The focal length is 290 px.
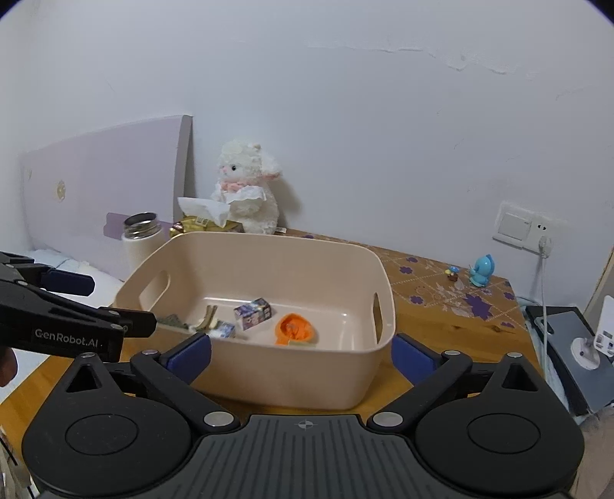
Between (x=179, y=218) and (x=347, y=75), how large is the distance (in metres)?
0.537

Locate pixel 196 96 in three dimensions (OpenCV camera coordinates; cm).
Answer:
(-28.2, -43.4, 59.2)

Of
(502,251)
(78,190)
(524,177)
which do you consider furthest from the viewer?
(78,190)

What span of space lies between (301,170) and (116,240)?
64.4 centimetres

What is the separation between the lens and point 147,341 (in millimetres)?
242

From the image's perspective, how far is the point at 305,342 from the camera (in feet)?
1.142

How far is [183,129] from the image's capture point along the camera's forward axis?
615mm

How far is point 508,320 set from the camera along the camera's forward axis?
0.427 metres

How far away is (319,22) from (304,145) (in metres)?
0.291

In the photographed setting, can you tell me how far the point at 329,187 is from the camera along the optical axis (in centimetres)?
61.4

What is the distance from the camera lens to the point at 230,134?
2.038 ft

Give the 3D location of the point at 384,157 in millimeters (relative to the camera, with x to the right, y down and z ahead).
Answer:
(157, -226, 543)

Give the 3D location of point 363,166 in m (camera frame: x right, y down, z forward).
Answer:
(0.118, -0.213, 0.566)

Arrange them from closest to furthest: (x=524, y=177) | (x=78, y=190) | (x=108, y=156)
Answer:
(x=524, y=177)
(x=108, y=156)
(x=78, y=190)

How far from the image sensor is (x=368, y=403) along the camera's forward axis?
0.970 ft

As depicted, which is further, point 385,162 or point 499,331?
point 385,162

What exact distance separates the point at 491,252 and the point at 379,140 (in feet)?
1.146

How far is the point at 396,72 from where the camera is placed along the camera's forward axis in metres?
0.445

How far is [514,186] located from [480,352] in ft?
1.170

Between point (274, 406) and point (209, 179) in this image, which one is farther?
point (209, 179)

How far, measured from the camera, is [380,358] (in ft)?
0.760

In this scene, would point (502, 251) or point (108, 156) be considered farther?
point (108, 156)

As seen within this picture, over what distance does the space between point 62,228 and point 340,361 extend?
131.4 cm
